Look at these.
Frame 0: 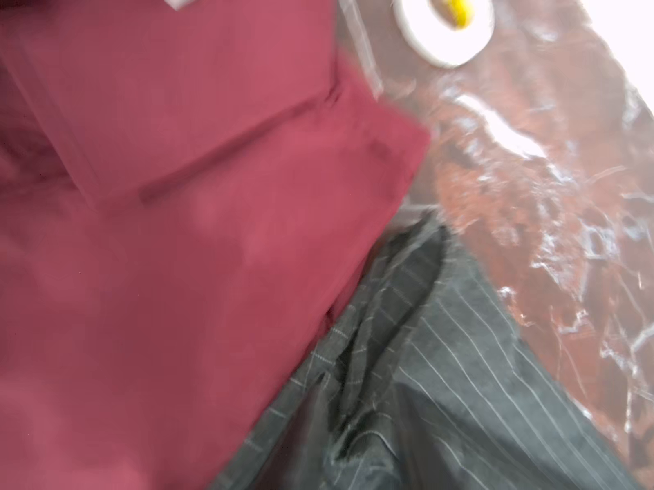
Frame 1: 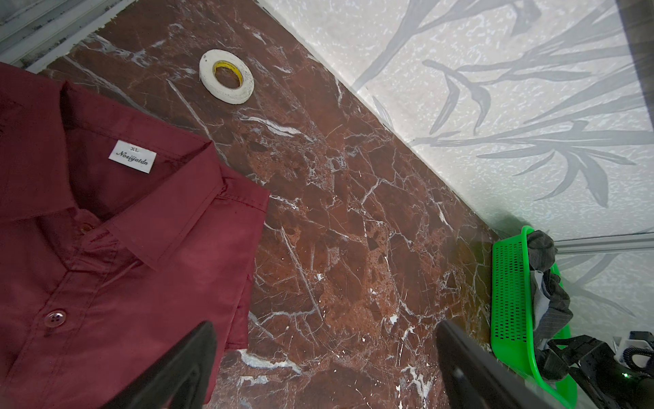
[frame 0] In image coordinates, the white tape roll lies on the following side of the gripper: right.
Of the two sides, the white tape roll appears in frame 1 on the left.
